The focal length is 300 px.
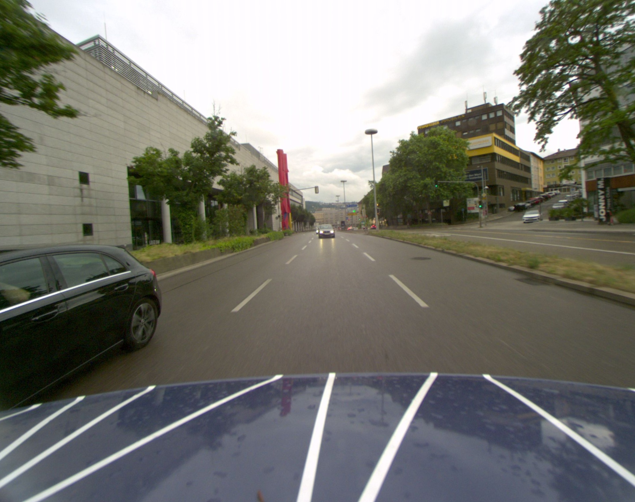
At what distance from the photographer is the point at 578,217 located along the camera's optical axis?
29806 millimetres

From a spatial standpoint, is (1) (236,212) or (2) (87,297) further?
(1) (236,212)

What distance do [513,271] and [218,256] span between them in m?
11.9

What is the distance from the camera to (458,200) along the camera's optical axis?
191 feet

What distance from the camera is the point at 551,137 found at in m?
23.9

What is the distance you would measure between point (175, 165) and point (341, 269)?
43.1 feet

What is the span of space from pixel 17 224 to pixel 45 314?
1642cm

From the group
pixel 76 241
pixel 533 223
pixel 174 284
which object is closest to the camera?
pixel 174 284

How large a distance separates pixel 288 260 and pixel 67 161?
14057 mm

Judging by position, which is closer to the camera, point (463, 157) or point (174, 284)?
point (174, 284)

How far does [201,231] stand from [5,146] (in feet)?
40.0

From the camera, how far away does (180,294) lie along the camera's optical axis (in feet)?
25.3

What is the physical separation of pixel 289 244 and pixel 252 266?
1098 cm

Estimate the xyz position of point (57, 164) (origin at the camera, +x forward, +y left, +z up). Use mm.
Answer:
(16468, 13790, 4667)

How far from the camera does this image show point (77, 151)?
58.0 ft

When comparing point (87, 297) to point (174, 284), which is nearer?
point (87, 297)

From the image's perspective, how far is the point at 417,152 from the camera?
51.8m

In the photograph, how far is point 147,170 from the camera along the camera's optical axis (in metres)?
17.5

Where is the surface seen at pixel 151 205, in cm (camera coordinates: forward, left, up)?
(2766, 1475, 419)

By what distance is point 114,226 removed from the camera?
808 inches

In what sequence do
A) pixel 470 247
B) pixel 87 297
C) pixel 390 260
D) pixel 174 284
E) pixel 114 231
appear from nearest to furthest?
pixel 87 297, pixel 174 284, pixel 390 260, pixel 470 247, pixel 114 231

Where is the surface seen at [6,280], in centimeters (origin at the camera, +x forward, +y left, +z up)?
(267, 256, -23)

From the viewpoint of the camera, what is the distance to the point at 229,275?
32.9ft
